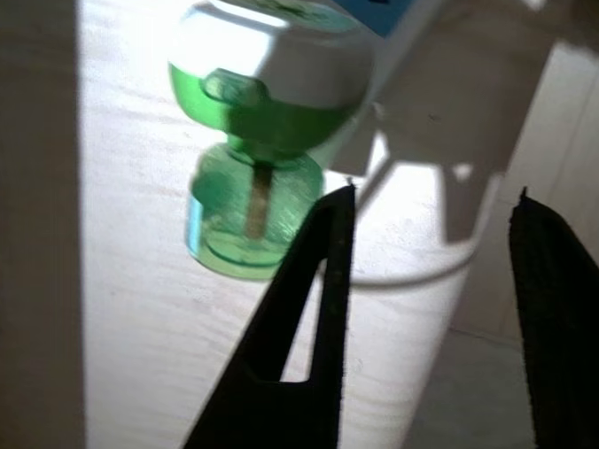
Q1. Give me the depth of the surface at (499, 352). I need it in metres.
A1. 1.163 metres or so.

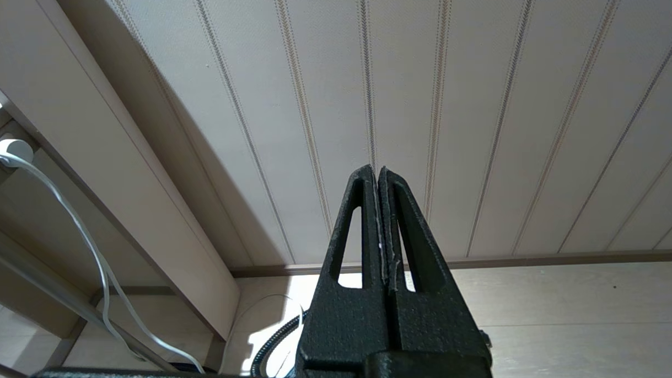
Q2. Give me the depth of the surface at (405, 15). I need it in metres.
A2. 0.536 metres or so.

